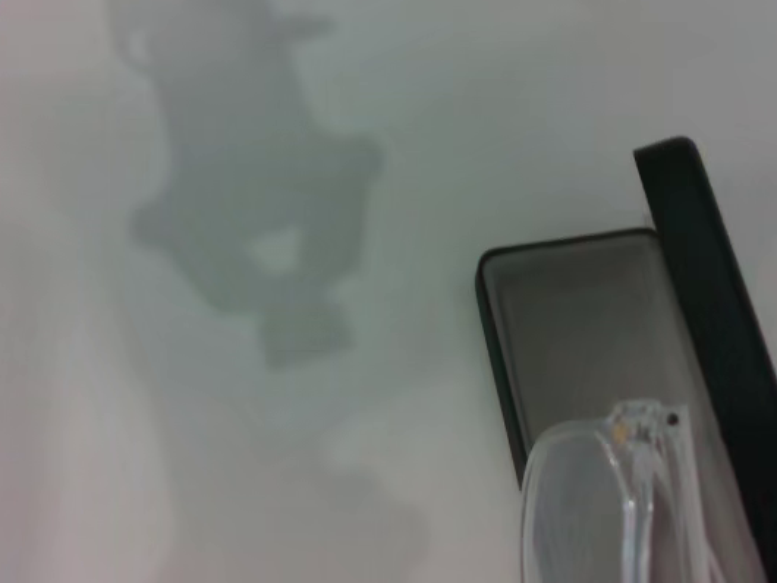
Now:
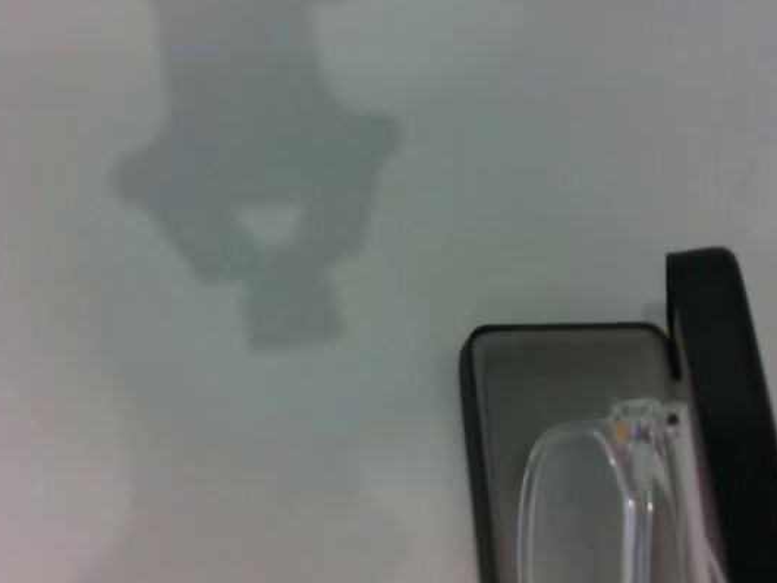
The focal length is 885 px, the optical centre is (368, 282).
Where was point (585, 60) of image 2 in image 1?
[565, 3]
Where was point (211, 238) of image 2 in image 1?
[242, 206]
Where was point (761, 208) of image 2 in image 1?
[747, 114]
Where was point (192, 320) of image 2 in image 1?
[233, 279]
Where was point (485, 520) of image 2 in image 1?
[512, 421]
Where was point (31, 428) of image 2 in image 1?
[106, 385]
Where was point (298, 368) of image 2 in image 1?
[331, 309]
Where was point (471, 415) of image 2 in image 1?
[490, 331]
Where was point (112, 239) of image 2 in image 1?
[156, 218]
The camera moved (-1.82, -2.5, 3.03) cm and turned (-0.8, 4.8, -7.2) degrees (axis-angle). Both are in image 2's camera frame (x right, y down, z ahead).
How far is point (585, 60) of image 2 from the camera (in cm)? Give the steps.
Match in image 1: (565, 3)
Lens distortion: small
Without the rotation = (565, 3) rotated by (0.8, -4.8, 7.2) degrees = (523, 16)
Shift in x = 523 - 585 = -62 px
Pixels from centre = 523 - 368 = 155 px
Depth = (focal length * move right - pixels from centre * move ahead) / shift = (885 * (-1.82) - 155 * 3.03) / (-62) = (-1610.7 - 469.65) / (-62) = -2080.35 / (-62) = 33.6 cm
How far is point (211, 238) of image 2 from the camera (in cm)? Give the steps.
Match in image 1: (242, 206)
Lens distortion: small
Without the rotation = (242, 206) rotated by (0.8, -4.8, 7.2) degrees = (177, 172)
Shift in y = 172 - 238 = -66 px
Pixels from centre = 172 - 282 = -110 px
Depth = (focal length * move down - pixels from centre * move ahead) / shift = (885 * (-2.5) - (-110) * 3.03) / (-66) = (-2212.5 - (-333.3)) / (-66) = -1879.2 / (-66) = 28.5 cm
